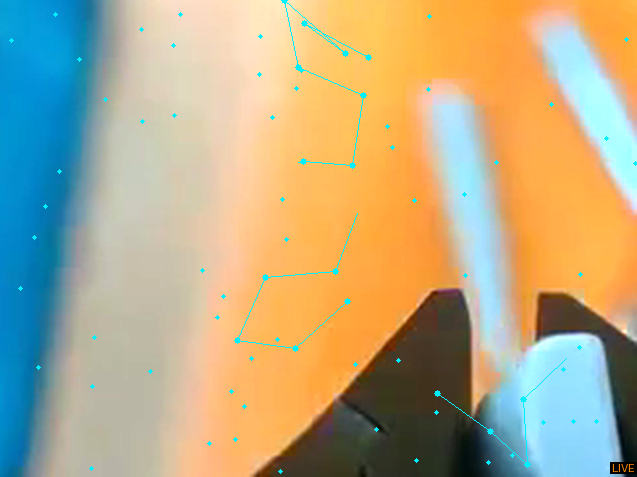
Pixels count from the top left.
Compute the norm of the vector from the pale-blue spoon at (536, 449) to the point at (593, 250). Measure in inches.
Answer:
It comes to 7.9 in.
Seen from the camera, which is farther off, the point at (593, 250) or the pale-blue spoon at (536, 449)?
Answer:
It's the point at (593, 250).
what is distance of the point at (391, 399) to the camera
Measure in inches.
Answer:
Approximately 3.0 in.
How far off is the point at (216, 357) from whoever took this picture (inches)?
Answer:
The camera is 11.9 in from the point at (216, 357).
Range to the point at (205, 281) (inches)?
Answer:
That's 11.9 in.
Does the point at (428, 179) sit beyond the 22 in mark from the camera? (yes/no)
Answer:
no
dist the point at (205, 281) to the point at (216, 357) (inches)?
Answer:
They're about 1.0 in apart.
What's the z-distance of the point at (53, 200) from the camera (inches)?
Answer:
Roughly 11.7 in from the viewpoint.
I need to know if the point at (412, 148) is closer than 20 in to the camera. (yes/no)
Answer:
yes
